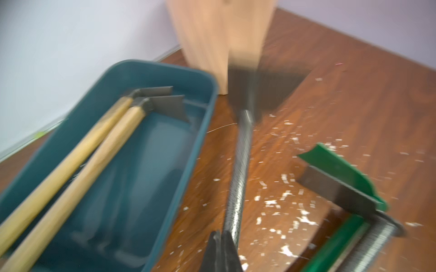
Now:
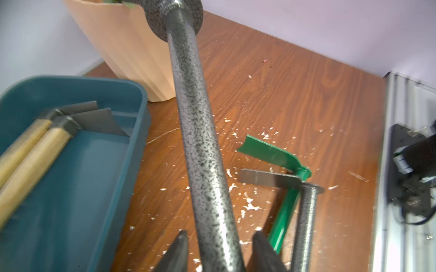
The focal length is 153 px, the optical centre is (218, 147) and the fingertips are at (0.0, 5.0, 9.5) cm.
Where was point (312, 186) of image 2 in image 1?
[389, 220]
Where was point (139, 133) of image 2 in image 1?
[207, 123]
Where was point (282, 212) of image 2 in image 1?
[339, 236]
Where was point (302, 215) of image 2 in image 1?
[362, 244]
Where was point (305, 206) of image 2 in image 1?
[369, 237]
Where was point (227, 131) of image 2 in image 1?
[287, 134]
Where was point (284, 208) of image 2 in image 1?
[342, 232]
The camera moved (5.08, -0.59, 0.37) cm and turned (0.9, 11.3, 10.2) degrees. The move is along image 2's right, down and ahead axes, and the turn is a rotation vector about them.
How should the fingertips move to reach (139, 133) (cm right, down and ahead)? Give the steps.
Same point in image 1: (207, 123)
Lens distortion: small
Without the rotation = (207, 123) rotated by (-0.9, -11.3, -10.2) degrees = (172, 130)
Shift in x = 172 − 139 = 33 px
Pixels from centre = 172 − 218 = -46 px
Depth = (focal length × move right − pixels from centre × move ahead) / shift = (153 × 5.08 − (-46) × 0.37) / 33 = (777.24 − (-17.02)) / 33 = 794.26 / 33 = 24.1 cm
Right of the camera = (x − centre x) × depth / focal length = (139 − 218) × 24.1 / 153 = -12.4 cm
Down from the camera = (y − centre y) × depth / focal length = (133 − 147) × 24.1 / 153 = -2.2 cm
Offset = (right, down, depth) − fingertips = (-12.4, -2.2, 24.1) − (0.0, 5.0, 9.5) = (-12.4, -7.2, 14.6) cm
Between the fingers? no
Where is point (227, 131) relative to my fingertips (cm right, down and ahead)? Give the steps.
Same point in image 1: (287, 134)
Lens distortion: small
Without the rotation = (287, 134) rotated by (-0.9, -11.3, -10.2) degrees = (250, 128)
Shift in x = 250 − 227 = 23 px
Pixels from centre = 250 − 218 = 32 px
Depth = (focal length × move right − pixels from centre × move ahead) / shift = (153 × 5.08 − 32 × 0.37) / 23 = (777.24 − 11.84) / 23 = 765.4 / 23 = 33.3 cm
Right of the camera ≈ 2.1 cm
Down from the camera ≈ -3.3 cm
Offset = (right, down, depth) − fingertips = (2.1, -3.3, 33.3) − (0.0, 5.0, 9.5) = (2.1, -8.3, 23.8) cm
Between the fingers? no
